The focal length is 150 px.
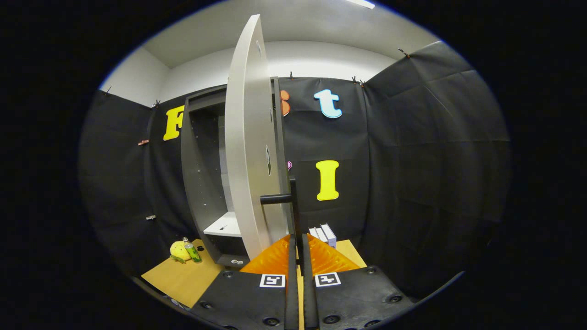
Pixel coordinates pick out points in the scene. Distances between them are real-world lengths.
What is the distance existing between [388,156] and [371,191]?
31.8 centimetres

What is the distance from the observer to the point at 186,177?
427 millimetres

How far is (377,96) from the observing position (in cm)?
86.6

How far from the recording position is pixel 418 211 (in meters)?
0.654

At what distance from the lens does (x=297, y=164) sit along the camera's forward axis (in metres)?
0.931

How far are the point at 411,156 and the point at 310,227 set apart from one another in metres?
0.840

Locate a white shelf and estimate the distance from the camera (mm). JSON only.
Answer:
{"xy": [224, 225], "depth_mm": 525}

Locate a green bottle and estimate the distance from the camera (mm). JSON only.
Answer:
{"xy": [191, 251], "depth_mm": 545}

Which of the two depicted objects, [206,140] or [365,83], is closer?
[206,140]

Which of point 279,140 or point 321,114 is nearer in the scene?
point 279,140

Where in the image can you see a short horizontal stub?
(276, 199)

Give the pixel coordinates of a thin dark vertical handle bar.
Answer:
[295, 205]

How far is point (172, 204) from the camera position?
2.663ft

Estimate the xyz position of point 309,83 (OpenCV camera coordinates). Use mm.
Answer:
(88, -717, 897)

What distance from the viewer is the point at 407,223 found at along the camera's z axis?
72.4 centimetres

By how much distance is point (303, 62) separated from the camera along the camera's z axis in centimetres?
91.5

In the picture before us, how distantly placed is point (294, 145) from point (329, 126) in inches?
11.01

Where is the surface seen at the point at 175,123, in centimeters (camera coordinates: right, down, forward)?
(-91.4, -41.4, 79.7)

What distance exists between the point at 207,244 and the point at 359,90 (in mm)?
1434

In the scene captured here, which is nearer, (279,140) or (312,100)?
(279,140)

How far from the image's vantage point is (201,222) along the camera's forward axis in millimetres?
466

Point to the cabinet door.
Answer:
(247, 137)
